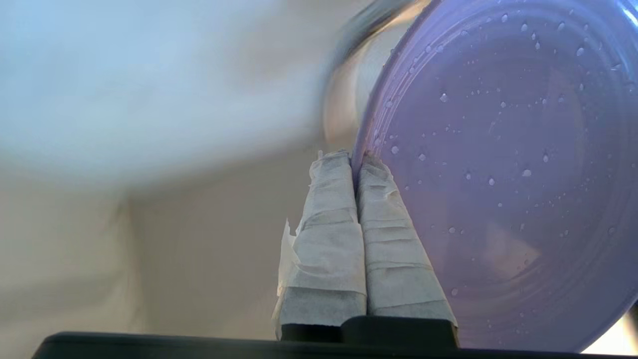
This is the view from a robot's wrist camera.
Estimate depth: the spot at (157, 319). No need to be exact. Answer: 0.61 meters.
